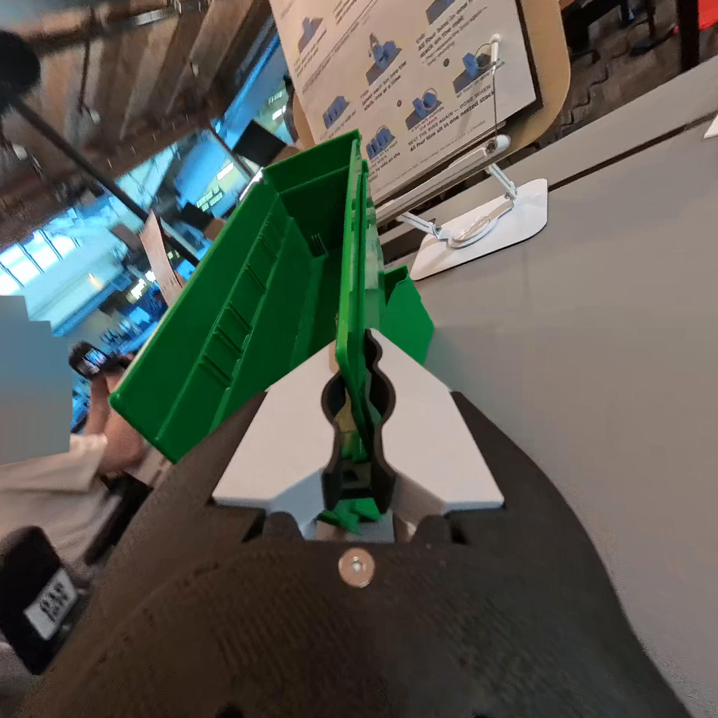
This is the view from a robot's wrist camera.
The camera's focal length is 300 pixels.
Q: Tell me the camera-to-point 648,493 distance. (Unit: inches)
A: Its depth is about 7.5 in.
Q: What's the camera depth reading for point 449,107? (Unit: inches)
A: 13.8 in.
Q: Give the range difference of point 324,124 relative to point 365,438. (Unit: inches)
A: 12.8 in more distance.
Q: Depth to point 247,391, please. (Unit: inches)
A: About 7.9 in.
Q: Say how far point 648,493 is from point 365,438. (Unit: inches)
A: About 7.8 in, straight-line.
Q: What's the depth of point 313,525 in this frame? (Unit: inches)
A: 13.3 in, roughly.
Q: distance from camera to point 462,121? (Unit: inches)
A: Its depth is about 13.8 in.
